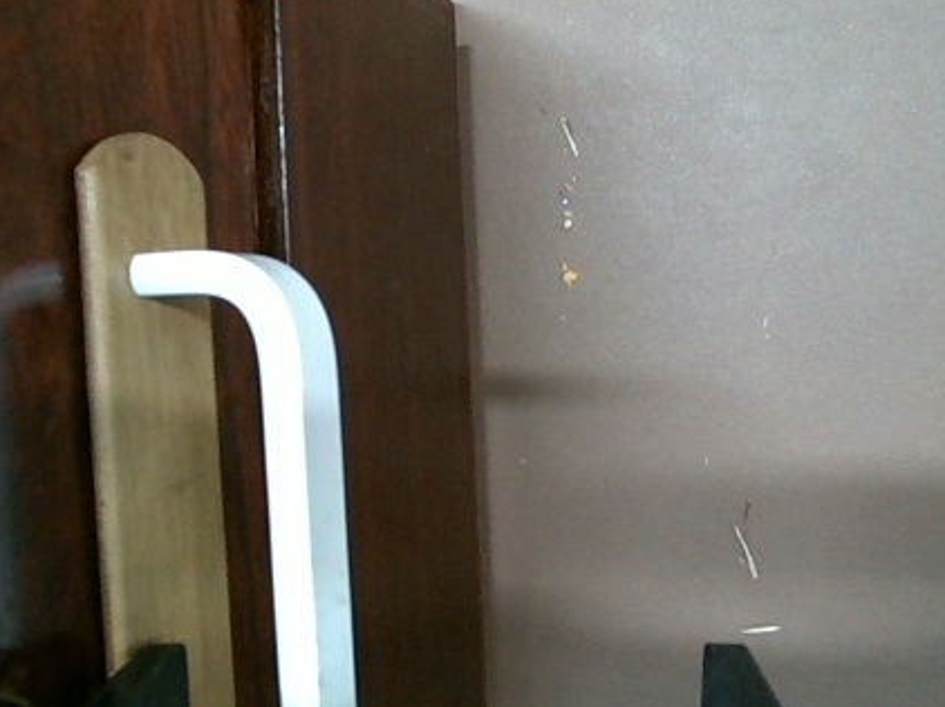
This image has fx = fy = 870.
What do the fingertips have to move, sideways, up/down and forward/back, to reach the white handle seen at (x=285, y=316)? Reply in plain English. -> The fingertips need to go 24 mm to the left, 68 mm up and 23 mm back.
